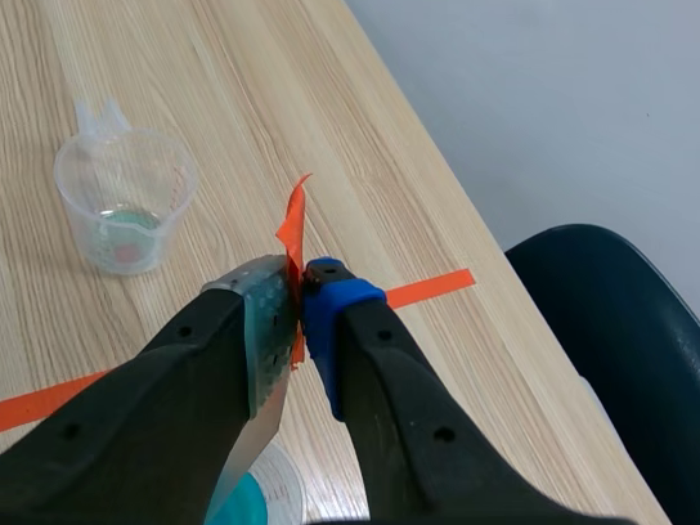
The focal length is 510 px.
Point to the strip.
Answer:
(294,230)

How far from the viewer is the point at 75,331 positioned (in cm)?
36.5

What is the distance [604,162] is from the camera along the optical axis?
1.052 meters

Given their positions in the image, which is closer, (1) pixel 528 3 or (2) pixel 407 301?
(2) pixel 407 301

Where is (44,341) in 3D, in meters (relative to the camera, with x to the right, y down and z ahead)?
(-0.218, 0.056, 0.354)

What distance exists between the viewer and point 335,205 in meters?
0.522

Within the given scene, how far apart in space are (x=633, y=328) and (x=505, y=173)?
25.50 inches

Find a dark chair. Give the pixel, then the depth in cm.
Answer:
(637, 348), 52.7 cm

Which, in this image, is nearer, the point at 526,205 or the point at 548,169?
the point at 548,169

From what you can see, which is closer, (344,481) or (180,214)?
(180,214)

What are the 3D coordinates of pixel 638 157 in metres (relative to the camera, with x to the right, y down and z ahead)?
(0.593, -0.215, 1.027)

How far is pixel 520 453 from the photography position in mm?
451

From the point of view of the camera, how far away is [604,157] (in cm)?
104.0

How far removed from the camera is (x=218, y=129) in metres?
0.516

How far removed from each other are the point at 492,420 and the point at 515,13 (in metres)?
0.698

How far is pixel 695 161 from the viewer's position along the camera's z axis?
39.94 inches

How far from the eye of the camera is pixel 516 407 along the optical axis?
47.5 cm

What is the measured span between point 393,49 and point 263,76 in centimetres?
43.0

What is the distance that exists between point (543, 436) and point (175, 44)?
0.561 m
